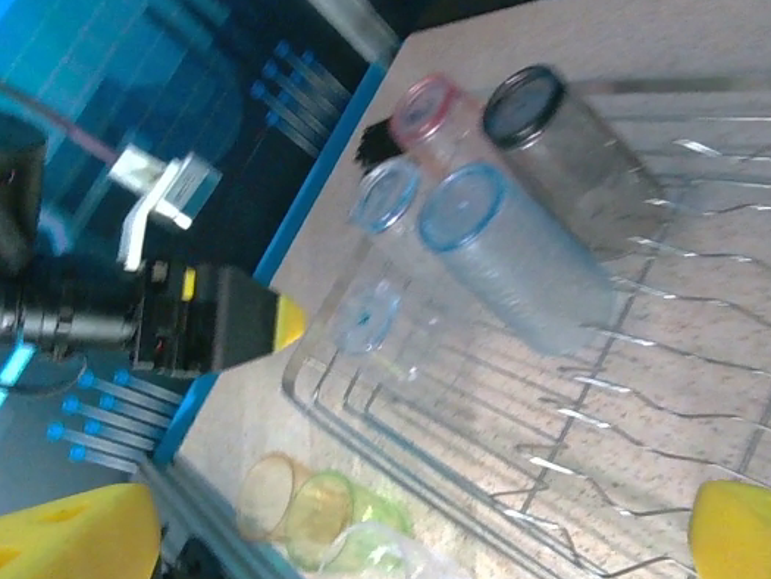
Operator: gripper has to go right for the rack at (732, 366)? Answer in JSON.
Robot: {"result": true}
Operator: How much does the wrist need to advance for the fingertips to be even with the rack (centimetres)? Answer in JSON.
Robot: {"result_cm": 24.7}
Operator: The green cup, left or right of the fingertips, and how much (centimetres)? Answer in JSON. Use signs: + is right.
Robot: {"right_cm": -7.0}
Operator: Report the distance the green cup lies ahead of the fingertips along the gripper's heading. (Unit: centimetres) Answer in JSON.
Robot: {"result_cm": 26.8}
